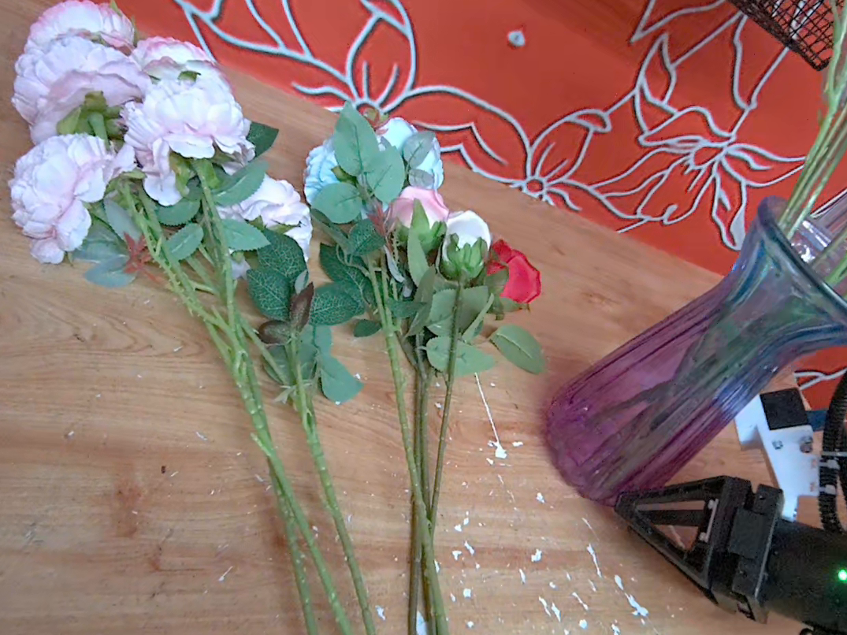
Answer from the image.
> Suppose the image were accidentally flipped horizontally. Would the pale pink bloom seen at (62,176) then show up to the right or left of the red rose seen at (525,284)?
right
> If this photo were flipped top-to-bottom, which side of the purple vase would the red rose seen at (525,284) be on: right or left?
left
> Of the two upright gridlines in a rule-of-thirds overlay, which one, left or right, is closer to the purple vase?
right
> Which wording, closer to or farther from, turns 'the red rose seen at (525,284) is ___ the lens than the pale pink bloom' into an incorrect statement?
closer to
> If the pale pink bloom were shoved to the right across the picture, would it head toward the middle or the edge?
the middle
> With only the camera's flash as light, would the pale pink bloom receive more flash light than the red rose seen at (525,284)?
yes
